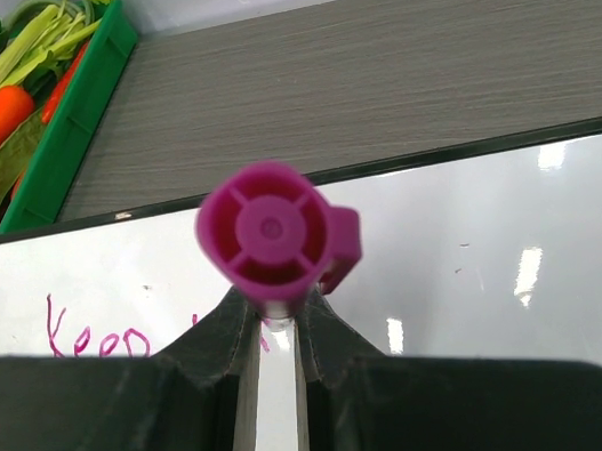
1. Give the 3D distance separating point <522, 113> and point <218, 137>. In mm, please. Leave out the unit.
289
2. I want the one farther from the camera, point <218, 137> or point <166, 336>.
point <218, 137>
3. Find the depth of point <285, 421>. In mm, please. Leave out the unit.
206
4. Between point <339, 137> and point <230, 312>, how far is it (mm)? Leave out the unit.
338
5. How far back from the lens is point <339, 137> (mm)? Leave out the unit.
422
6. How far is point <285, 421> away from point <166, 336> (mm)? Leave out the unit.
72
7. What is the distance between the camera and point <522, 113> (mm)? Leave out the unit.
367
